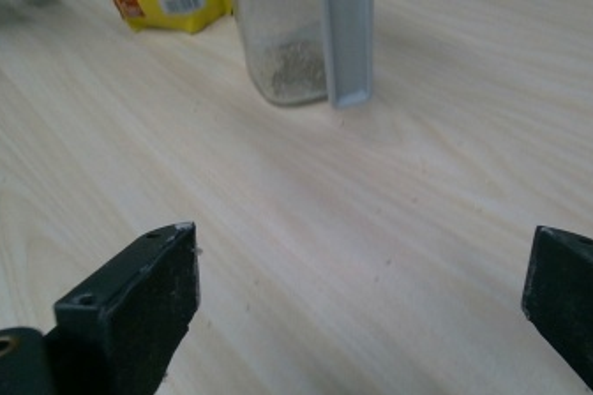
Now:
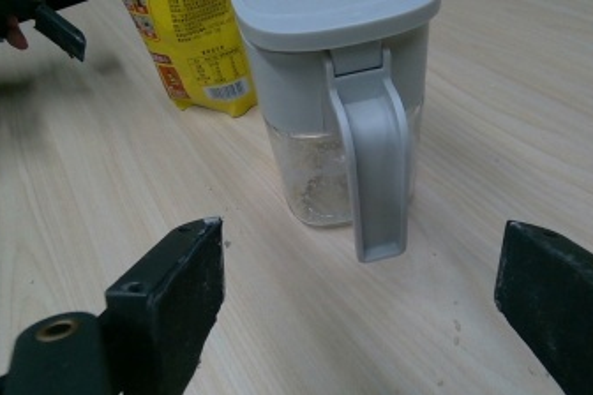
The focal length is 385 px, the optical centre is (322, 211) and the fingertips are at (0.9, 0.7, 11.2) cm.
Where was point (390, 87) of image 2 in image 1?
out of view
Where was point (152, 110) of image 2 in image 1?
[104, 34]
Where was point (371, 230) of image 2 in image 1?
[343, 76]
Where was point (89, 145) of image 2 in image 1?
[39, 65]
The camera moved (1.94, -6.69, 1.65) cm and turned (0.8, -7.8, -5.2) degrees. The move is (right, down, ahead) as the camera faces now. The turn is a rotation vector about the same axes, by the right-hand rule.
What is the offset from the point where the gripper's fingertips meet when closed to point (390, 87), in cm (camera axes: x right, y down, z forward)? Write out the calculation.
In image 1: out of view, so can't triangulate
Depth by eye ≈ 13.3 cm
Right of the camera = (x - centre x) · depth / focal length = (390 - 322) · 13.3 / 385 = 2.3 cm
Down from the camera = (y - centre y) · depth / focal length = (87 - 211) · 13.3 / 385 = -4.3 cm
From the fingertips = (right, down, depth) - fingertips = (2.3, -4.3, 13.3) - (0.9, 0.7, 11.2) = (1.4, -5.0, 2.1) cm
If I closed now, would that point be between the fingertips? no
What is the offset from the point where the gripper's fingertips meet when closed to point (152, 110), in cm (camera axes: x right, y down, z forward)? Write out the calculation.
In image 1: (104, 34)
Lens distortion: small
Corrected for the turn = (104, 34) rotated by (-0.8, 7.8, 5.2) degrees = (185, 35)
Disparity in y = 35 - 110 = -75 px
Pixels from centre = 35 - 211 = -176 px
Depth = (focal length · move down - pixels from centre · move ahead) / disparity = (385 · (-6.69) - (-176) · 1.65) / (-75) = (-2575.65 - (-290.4)) / (-75) = -2285.25 / (-75) = 30.5 cm
Right of the camera ≈ -13.6 cm
Down from the camera ≈ -8.1 cm
From the fingertips = (right, down, depth) - fingertips = (-13.6, -8.1, 30.5) - (0.9, 0.7, 11.2) = (-14.5, -8.8, 19.3) cm
If I closed now, would that point be between the fingertips? no
